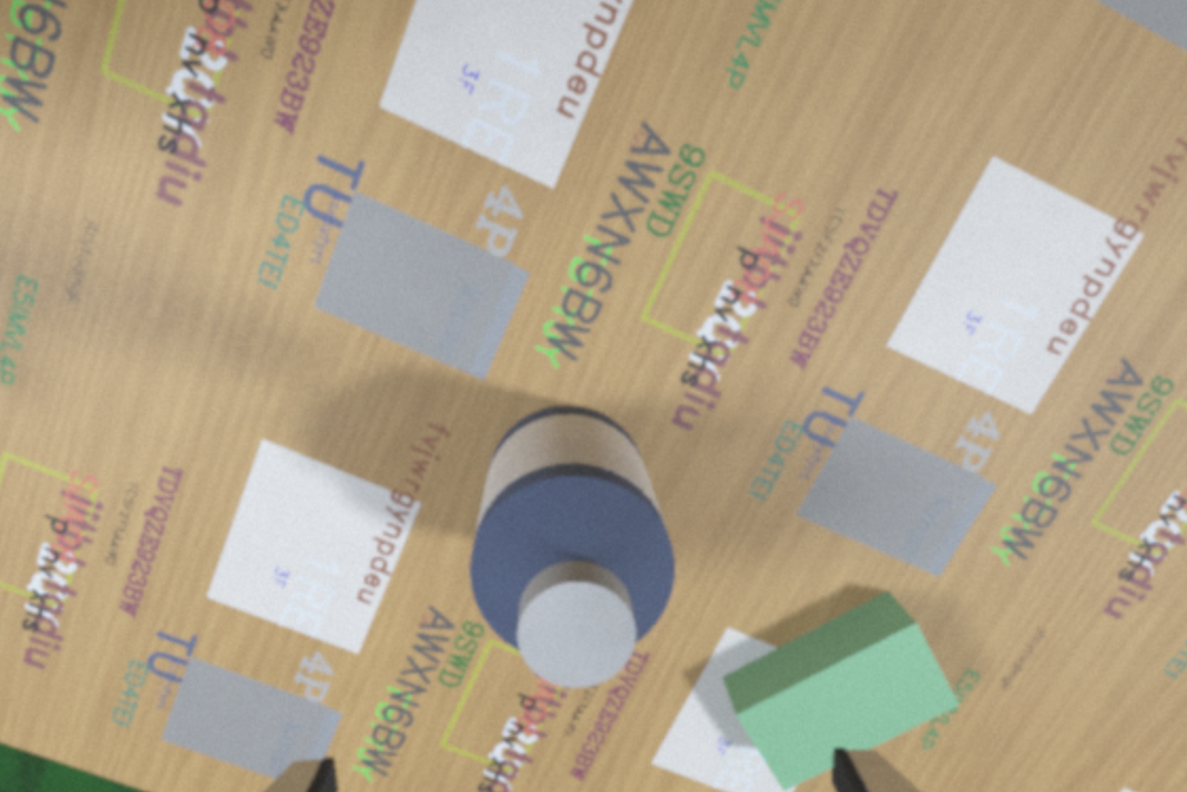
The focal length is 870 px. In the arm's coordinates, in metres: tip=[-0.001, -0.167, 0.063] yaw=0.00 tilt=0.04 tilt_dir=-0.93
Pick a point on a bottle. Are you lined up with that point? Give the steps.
Bottle: at (570, 545)
Spot straight below the gripper: (572, 601)
Error right in the image ≈ 0.000 m
Error up in the image ≈ 0.007 m
Image right, in the arm's axes = (cos(yaw), sin(yaw)) = (cos(0.00), sin(0.00)) = (1.000, 0.000)
Image up, in the arm's axes = (-sin(yaw), cos(yaw)) = (0.000, 1.000)
Move = error right * image right + error up * image up = 0.000 * (1.000, 0.000) + 0.007 * (0.000, 1.000) = (0.000, 0.007) m
New position = tip + move = (-0.001, -0.167) + (0.000, 0.007) = (-0.001, -0.160) m
Length of the move = sqrt(0.000^2 + 0.007^2) = 0.007 m
Lined up (within 0.02 m)? 0.007 < 0.02, so yes
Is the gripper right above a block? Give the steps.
Block: at (838, 689)
Spot straight below the gripper: (572, 601)
Error right in the image ≈ 0.104 m
Error up in the image ≈ -0.088 m
Image right, in the arm's axes = (cos(yaw), sin(yaw)) = (cos(0.00), sin(0.00)) = (1.000, 0.000)
Image up, in the arm's axes = (-sin(yaw), cos(yaw)) = (0.000, 1.000)
Move = error right * image right + error up * image up = 0.104 * (1.000, 0.000) + (-0.088) * (0.000, 1.000) = (0.104, -0.088) m
New position = tip + move = (-0.001, -0.167) + (0.104, -0.088) = (0.103, -0.255) m
Length of the move = sqrt(0.104^2 + (-0.088)^2) = 0.136 m
Lined up (within 0.02 m)? 0.136 >= 0.02, so no
